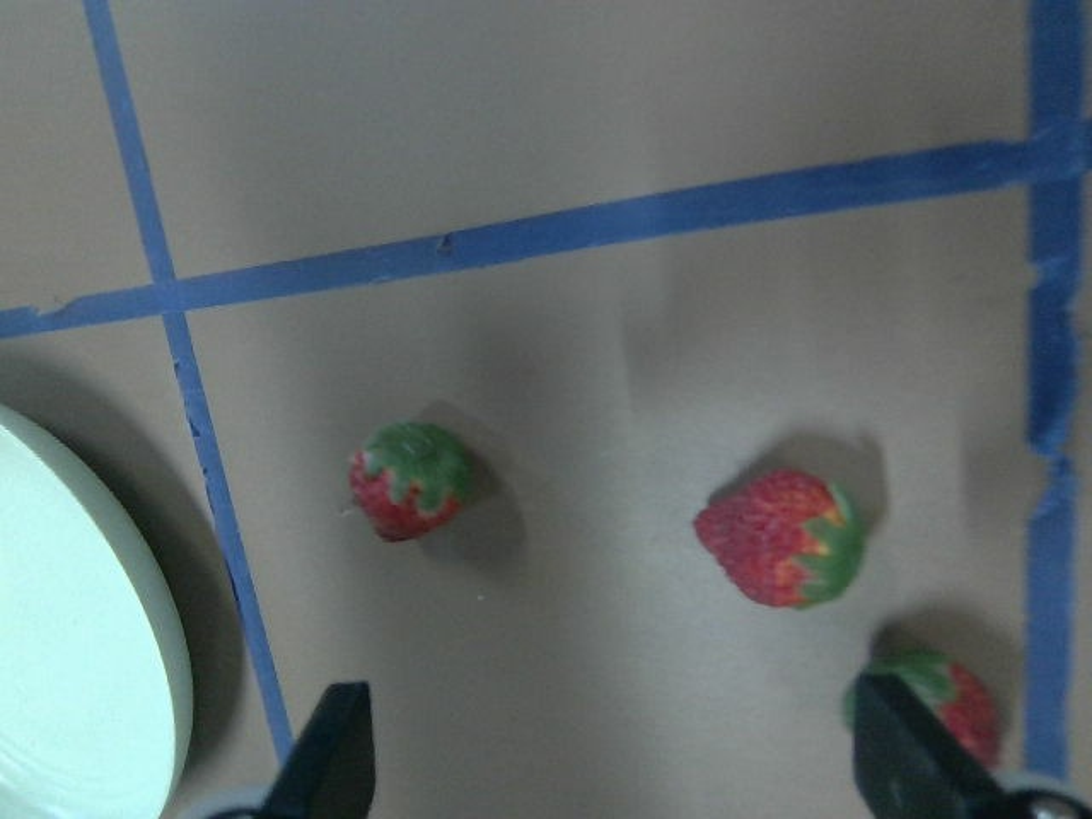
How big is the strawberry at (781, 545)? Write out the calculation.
Real size ≈ 3.0 cm
Edge pixels: (728, 572), (851, 510)
Size in the image = √((851 - 728)² + (572 - 510)²) = 138 px
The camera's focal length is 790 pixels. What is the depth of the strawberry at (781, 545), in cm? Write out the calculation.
Distance = focal length · real size / size in the image = 790 · 3.0 / 138 = 17.2 cm
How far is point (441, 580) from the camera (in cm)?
23.7
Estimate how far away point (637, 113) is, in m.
0.182
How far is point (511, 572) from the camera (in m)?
0.228
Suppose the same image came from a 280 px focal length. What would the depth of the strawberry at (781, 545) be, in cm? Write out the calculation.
Distance = focal length · real size / size in the image = 280 · 3.0 / 138 = 6.1 cm
